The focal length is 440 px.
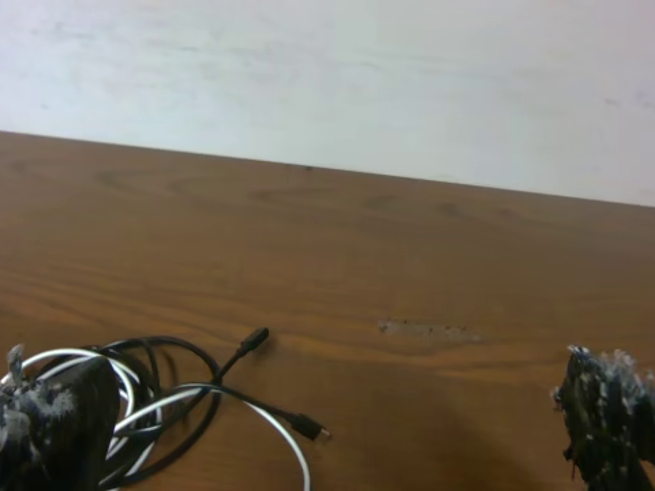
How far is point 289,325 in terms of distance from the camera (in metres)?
0.347

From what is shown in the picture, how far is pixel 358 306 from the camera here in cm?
37.1

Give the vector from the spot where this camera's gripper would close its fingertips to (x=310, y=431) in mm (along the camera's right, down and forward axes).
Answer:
(-11, 79, 174)

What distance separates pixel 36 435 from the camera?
70 millimetres

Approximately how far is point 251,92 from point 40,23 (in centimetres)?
27.6

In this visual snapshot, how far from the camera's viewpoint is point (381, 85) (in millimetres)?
533

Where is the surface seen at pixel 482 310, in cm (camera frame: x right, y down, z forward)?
(13.2, 5.5, 37.6)

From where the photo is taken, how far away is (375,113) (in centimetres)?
55.2

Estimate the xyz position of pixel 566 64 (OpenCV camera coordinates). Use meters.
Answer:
(0.274, -0.207, 0.499)

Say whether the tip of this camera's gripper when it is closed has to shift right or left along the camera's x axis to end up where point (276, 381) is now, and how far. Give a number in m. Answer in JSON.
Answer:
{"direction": "left", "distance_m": 0.035}

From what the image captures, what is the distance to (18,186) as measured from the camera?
1.649 ft

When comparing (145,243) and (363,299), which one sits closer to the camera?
(363,299)

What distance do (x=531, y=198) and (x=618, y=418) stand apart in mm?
541

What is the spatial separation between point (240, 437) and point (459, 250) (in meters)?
0.286

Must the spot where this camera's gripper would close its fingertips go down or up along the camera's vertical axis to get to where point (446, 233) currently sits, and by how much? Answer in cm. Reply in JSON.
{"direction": "up", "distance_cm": 4.7}

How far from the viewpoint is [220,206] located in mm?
494

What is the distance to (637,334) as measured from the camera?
362 mm

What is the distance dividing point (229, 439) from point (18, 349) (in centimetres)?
15.7

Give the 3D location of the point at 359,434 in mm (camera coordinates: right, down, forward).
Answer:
(20, 116, 272)

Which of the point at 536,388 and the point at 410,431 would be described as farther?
the point at 536,388

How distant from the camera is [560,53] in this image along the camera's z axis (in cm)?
49.4

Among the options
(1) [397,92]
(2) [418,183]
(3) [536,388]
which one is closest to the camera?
(3) [536,388]

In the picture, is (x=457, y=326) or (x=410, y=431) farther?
(x=457, y=326)

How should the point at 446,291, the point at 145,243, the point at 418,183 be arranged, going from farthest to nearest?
the point at 418,183, the point at 145,243, the point at 446,291

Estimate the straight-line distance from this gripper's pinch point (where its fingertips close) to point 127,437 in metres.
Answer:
0.200

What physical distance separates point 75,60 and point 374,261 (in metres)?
0.469

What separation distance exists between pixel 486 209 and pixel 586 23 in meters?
0.225
